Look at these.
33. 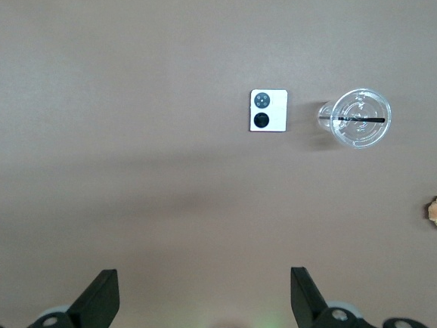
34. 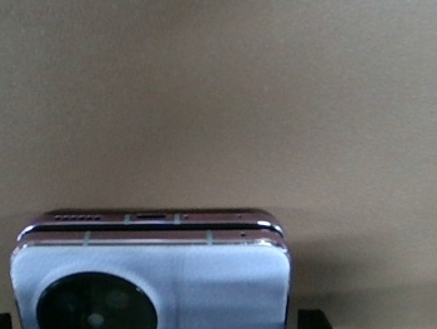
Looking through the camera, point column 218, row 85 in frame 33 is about 61 cm away.
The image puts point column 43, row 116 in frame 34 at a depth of 12 cm.
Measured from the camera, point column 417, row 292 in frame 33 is 67 cm away.
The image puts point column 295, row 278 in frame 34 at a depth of 15 cm.
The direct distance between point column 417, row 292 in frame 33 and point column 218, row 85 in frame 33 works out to 66 cm.
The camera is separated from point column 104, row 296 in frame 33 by 13 cm.
